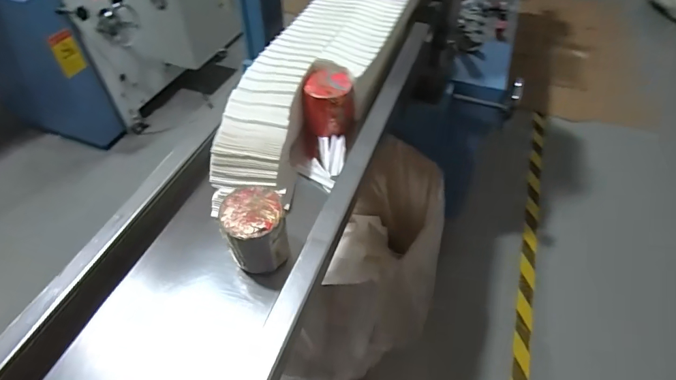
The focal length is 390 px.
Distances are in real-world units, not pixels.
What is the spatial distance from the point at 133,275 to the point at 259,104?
31.6 cm

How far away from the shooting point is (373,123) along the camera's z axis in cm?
68.1

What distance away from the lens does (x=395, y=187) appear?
1190 mm

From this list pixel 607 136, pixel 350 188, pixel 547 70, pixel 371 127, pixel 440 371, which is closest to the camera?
pixel 350 188

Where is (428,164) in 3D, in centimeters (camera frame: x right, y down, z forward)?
(24.1, -6.8, 103.9)

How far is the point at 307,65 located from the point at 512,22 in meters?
0.936

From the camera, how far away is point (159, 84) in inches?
84.08

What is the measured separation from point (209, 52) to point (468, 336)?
1966 mm

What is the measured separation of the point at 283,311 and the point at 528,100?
7.704 ft

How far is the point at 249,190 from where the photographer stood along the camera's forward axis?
20.74 inches

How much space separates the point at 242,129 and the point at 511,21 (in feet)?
3.733

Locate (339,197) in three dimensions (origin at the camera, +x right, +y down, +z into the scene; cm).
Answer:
(0.2, 1.2, 57.7)

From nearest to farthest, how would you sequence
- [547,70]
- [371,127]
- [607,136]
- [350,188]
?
[350,188] < [371,127] < [607,136] < [547,70]

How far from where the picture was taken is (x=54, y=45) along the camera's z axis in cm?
162.2

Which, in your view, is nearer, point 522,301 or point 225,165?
point 225,165

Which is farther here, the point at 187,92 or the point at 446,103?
the point at 187,92

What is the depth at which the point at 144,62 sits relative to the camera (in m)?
2.013

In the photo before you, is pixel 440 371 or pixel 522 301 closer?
pixel 440 371

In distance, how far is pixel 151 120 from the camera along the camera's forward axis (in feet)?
7.105

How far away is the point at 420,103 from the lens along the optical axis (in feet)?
3.599

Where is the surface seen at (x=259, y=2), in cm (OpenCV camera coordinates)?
(-21.4, -51.0, 106.6)

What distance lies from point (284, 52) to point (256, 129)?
0.217 m

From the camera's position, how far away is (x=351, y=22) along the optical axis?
81.9 cm
